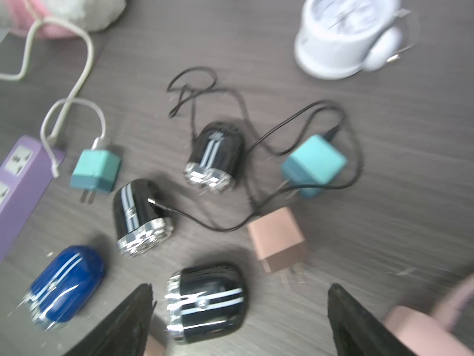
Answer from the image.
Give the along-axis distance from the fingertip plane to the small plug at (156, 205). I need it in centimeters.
11.2cm
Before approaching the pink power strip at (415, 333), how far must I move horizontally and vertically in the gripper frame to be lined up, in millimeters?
right: 114mm, down: 60mm
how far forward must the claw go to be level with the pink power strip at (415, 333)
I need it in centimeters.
1.6cm
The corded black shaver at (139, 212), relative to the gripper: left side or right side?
left
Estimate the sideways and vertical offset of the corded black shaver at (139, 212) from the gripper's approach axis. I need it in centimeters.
left: 10.9cm, down: 3.0cm
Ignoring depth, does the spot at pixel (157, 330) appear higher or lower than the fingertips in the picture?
lower
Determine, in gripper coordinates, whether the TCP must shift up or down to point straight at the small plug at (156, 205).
down
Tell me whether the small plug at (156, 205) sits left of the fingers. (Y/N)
Y
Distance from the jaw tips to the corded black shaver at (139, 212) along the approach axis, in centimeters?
10.2cm
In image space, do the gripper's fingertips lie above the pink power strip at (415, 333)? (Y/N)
Y
